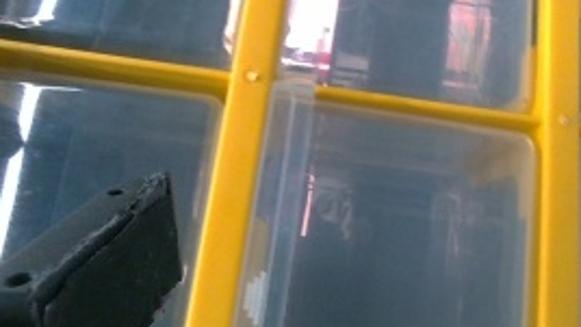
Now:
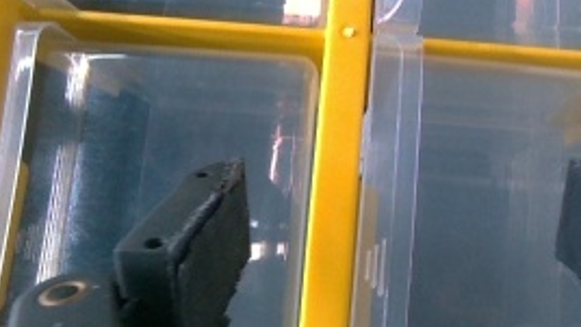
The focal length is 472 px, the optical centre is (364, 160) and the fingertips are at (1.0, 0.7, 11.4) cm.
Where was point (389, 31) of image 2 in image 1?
[287, 78]
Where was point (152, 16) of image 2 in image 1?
[67, 48]
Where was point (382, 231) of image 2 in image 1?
[263, 264]
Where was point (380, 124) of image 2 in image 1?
[269, 165]
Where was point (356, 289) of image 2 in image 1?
[236, 318]
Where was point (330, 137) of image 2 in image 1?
[226, 173]
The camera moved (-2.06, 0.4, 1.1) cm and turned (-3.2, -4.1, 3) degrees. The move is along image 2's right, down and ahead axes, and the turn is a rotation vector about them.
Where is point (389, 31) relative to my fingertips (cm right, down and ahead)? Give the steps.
Match in image 1: (287, 78)
Lens distortion: small
With the camera's turn undone = (287, 78) rotated by (3.2, 4.1, -3) degrees = (316, 55)
Shift in x = 316 − 389 = -73 px
Pixels from centre = 316 − 364 = -48 px
Depth = (focal length × move right − pixels from centre × move ahead) / shift = (472 × (-2.06) − (-48) × 1.1) / (-73) = (-972.32 − (-52.8)) / (-73) = -919.52 / (-73) = 12.6 cm
Right of the camera = (x − centre x) × depth / focal length = (389 − 364) × 12.6 / 472 = 0.7 cm
Down from the camera = (y − centre y) × depth / focal length = (31 − 160) × 12.6 / 472 = -3.4 cm
From the fingertips = (right, down, depth) − fingertips = (0.7, -3.4, 12.6) − (1.0, 0.7, 11.4) = (-0.3, -4.1, 1.2) cm
Would closing now pinch that exact spot? no
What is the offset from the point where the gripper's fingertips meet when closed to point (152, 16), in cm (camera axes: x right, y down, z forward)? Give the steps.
Match in image 1: (67, 48)
Lens distortion: small
With the camera's turn undone = (67, 48) rotated by (3.2, 4.1, -3) degrees = (103, 40)
Shift in x = 103 − 152 = -49 px
Pixels from centre = 103 − 364 = -261 px
Depth = (focal length × move right − pixels from centre × move ahead) / shift = (472 × (-2.06) − (-261) × 1.1) / (-49) = (-972.32 − (-287.1)) / (-49) = -685.22 / (-49) = 14.0 cm
Right of the camera = (x − centre x) × depth / focal length = (152 − 364) × 14.0 / 472 = -6.3 cm
Down from the camera = (y − centre y) × depth / focal length = (16 − 160) × 14.0 / 472 = -4.3 cm
From the fingertips = (right, down, depth) − fingertips = (-6.3, -4.3, 14.0) − (1.0, 0.7, 11.4) = (-7.3, -5.0, 2.6) cm
Would closing now pinch that exact spot? no
